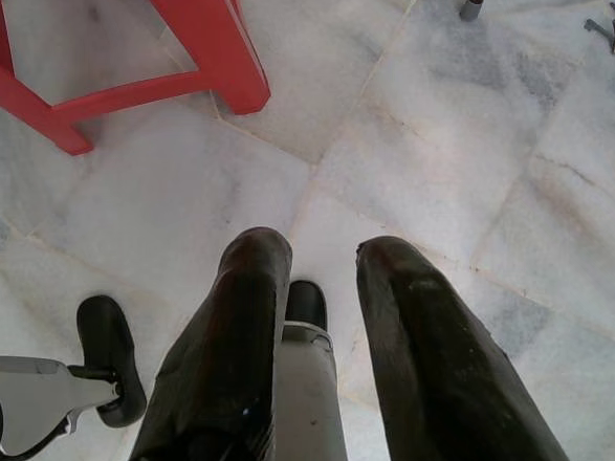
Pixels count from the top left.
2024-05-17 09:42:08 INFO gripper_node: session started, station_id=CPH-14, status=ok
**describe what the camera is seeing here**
Two dark gripper fingers point down over a pale tiled floor, with red furniture legs at the top left and black-footed grey and white parts near the bottom.

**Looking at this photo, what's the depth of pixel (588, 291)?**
Roughly 644mm

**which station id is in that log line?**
The station id is CPH-14.

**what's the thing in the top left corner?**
It's the lower part of a red piece of furniture, showing its legs and a crossbar.

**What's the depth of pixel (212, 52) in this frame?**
Roughly 473mm

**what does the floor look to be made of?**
It looks like marble or marble-style stone tile.

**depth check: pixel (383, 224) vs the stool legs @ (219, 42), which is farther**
Pixel (383, 224)

